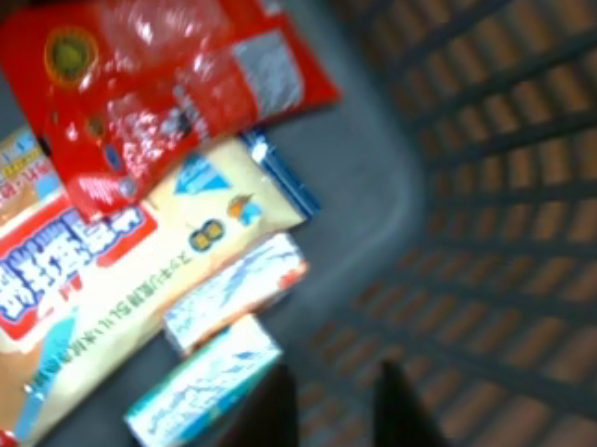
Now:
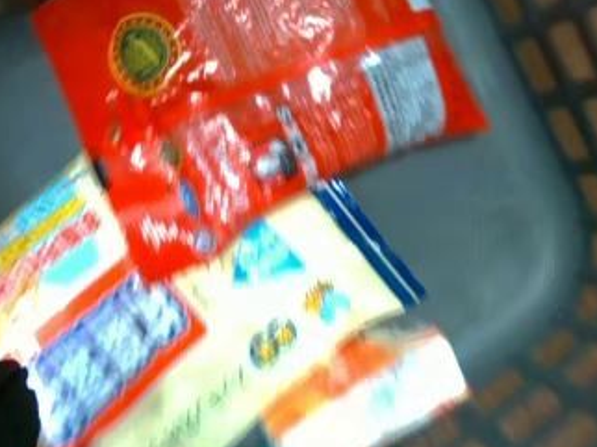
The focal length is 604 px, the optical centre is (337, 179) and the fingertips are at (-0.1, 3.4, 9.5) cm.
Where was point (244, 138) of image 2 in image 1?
[150, 110]
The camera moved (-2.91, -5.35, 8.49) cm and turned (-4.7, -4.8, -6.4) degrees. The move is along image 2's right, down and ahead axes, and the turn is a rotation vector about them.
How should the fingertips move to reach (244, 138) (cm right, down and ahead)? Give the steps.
In image 1: (150, 110)
Lens distortion: small
Without the rotation = (150, 110) rotated by (4.7, 4.8, 6.4) degrees = (213, 44)
Disparity in y = 44 - 138 = -94 px
Pixels from centre = 44 - 179 = -135 px
Depth = (focal length * move down - pixels from centre * move ahead) / disparity = (604 * (-5.35) - (-135) * 8.49) / (-94) = (-3231.4 - (-1146.15)) / (-94) = -2085.25 / (-94) = 22.2 cm
Right of the camera = (x - centre x) * depth / focal length = (244 - 337) * 22.2 / 604 = -3.4 cm
Down from the camera = (y - centre y) * depth / focal length = (138 - 179) * 22.2 / 604 = -1.5 cm
From the fingertips = (right, down, depth) - fingertips = (-3.4, -1.5, 22.2) - (-0.1, 3.4, 9.5) = (-3.3, -4.9, 12.7) cm
Between the fingers? no
